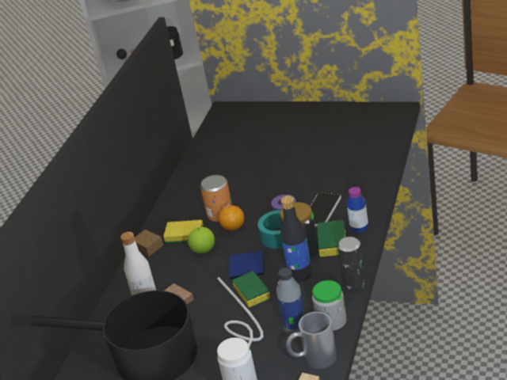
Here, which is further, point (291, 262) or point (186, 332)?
point (291, 262)

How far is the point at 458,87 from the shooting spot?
4.716 m

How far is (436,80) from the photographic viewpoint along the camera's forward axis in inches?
189.13

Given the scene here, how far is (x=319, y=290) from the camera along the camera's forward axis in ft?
7.399

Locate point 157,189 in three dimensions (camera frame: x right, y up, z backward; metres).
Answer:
(-0.304, 0.001, -3.128)

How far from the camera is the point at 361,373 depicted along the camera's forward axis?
331.5 centimetres

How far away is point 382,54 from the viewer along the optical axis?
9.804ft

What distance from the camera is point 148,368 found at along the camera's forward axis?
86.76 inches

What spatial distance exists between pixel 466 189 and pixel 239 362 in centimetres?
218.3

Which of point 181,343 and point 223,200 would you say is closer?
point 181,343

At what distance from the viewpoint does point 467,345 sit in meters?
3.340

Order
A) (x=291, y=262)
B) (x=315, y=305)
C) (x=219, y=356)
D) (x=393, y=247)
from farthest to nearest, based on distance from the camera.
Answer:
(x=393, y=247) > (x=291, y=262) > (x=315, y=305) > (x=219, y=356)

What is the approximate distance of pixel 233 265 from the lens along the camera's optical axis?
8.303ft

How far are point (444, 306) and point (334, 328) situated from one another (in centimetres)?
133.1

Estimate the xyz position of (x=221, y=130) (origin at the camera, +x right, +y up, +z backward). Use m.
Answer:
(-0.100, 0.187, -3.102)

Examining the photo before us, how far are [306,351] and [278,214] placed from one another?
1.726 feet

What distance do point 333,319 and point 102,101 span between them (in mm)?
946
